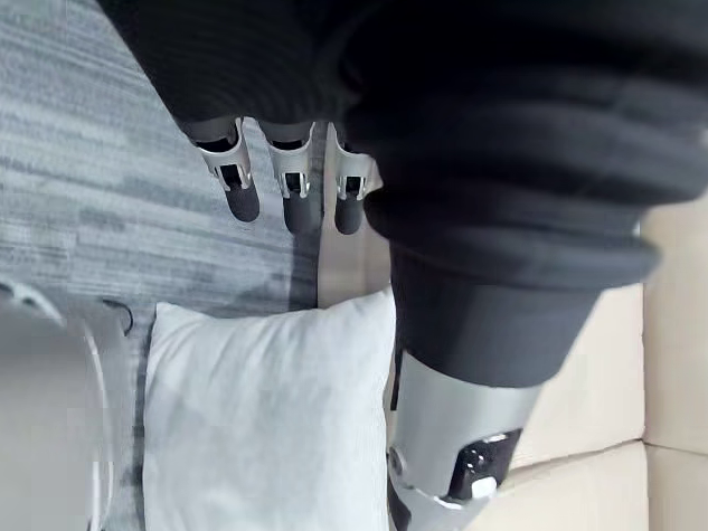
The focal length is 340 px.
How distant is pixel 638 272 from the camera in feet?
0.21

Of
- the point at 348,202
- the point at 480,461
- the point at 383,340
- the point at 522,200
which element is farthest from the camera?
the point at 383,340

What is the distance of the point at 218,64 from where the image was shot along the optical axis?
0.250ft

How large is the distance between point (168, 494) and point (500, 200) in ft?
1.97

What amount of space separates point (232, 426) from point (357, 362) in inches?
7.76

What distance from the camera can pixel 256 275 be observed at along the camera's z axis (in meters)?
0.65

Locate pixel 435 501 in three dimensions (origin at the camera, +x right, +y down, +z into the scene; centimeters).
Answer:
(2.1, 6.2, 8.7)

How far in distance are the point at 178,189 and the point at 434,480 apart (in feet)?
2.05

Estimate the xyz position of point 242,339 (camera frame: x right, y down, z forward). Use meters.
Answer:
(-0.156, 0.103, 0.475)

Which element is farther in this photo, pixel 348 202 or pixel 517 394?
pixel 348 202

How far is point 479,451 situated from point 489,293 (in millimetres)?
41

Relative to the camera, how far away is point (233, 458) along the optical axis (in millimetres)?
446

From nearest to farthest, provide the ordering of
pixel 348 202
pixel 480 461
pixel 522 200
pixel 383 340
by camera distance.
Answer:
pixel 522 200, pixel 480 461, pixel 348 202, pixel 383 340

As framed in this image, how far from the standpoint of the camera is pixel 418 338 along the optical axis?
7.3 cm

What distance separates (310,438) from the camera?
40.7cm

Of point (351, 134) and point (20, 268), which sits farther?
point (20, 268)

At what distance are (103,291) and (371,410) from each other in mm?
432

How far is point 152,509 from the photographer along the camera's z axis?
0.48 meters

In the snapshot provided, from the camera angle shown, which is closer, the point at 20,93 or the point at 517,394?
the point at 517,394

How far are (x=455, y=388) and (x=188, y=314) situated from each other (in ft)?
1.84

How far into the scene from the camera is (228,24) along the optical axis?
0.07 meters

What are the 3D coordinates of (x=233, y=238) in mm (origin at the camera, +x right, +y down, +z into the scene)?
(-221, -49, 629)

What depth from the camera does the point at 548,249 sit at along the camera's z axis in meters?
0.06
